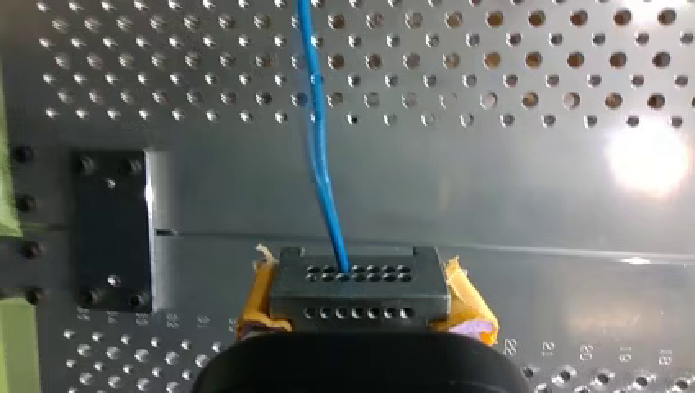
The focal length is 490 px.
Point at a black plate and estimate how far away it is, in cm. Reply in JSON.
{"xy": [115, 230], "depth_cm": 29.4}
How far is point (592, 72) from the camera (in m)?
0.245
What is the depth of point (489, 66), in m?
0.253
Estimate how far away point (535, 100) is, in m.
0.253
